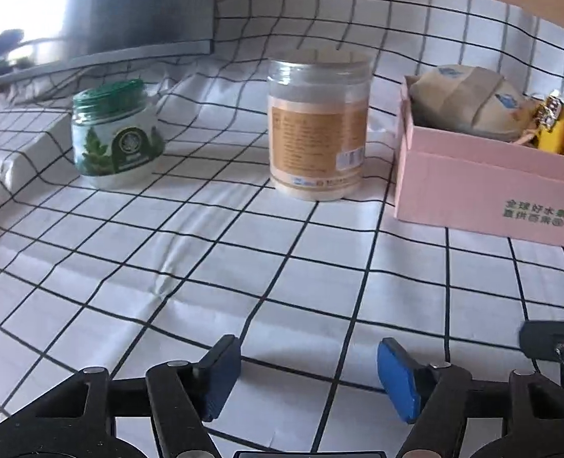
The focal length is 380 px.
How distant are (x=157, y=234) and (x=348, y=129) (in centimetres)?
14.6

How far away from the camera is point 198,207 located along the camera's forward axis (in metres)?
0.274

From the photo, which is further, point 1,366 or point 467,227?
point 467,227

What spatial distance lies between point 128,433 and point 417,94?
0.286 metres

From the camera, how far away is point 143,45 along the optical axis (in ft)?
1.262

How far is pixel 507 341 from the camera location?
0.155 metres

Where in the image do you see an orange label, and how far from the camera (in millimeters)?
(320, 132), 245 millimeters

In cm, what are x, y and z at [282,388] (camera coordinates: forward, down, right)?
(14.3, 6.3, -0.1)

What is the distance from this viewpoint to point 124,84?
0.282 meters

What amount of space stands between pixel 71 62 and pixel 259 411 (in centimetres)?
50.6

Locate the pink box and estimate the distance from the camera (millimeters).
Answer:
[512,189], 207 millimeters

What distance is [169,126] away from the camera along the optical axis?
0.422 meters

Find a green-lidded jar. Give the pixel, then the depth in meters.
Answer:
[117,137], 0.277 meters

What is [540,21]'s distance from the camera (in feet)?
1.068

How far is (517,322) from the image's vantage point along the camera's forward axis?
165 millimetres

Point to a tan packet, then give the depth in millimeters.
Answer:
[461, 96], 247 millimeters

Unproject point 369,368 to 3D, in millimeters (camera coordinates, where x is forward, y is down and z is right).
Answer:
(149, 58, 36)

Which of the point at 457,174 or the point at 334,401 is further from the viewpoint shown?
the point at 457,174

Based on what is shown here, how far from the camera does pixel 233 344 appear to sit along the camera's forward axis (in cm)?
13.6

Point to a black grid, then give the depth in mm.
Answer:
[163,245], 238 mm

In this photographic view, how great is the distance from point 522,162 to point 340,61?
0.132 m

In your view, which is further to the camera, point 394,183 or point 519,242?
point 394,183
